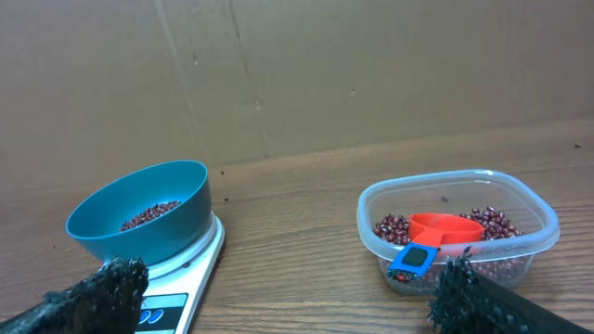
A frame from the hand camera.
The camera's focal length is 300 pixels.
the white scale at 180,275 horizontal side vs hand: left
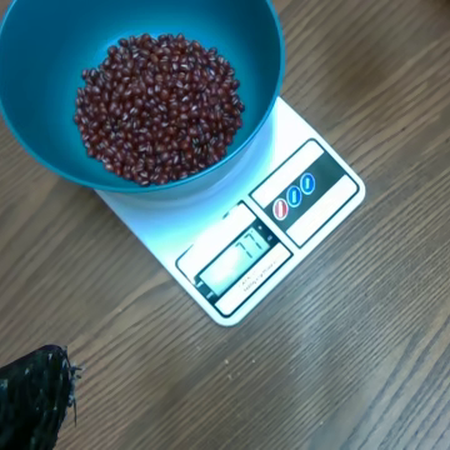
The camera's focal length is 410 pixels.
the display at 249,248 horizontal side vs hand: left
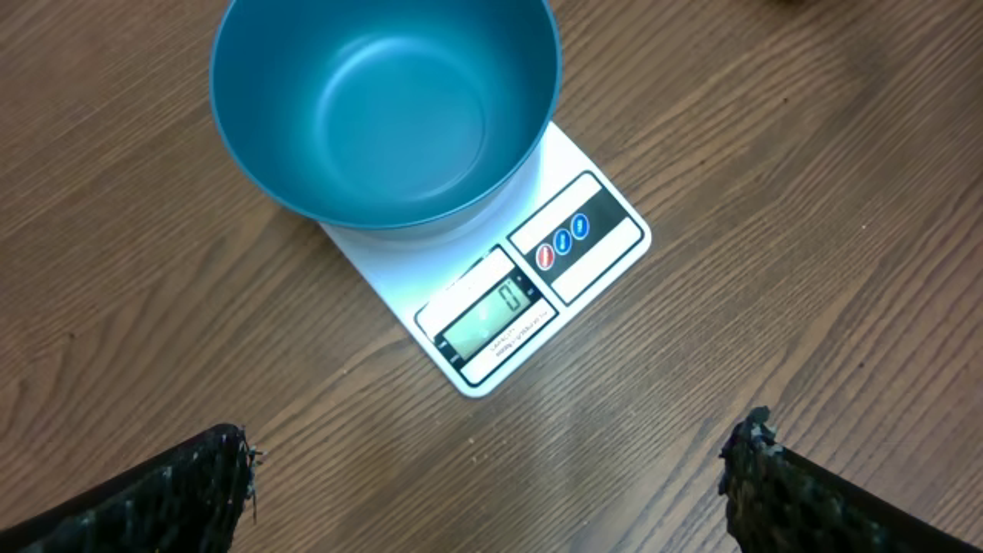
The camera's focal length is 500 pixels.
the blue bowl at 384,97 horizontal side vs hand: left
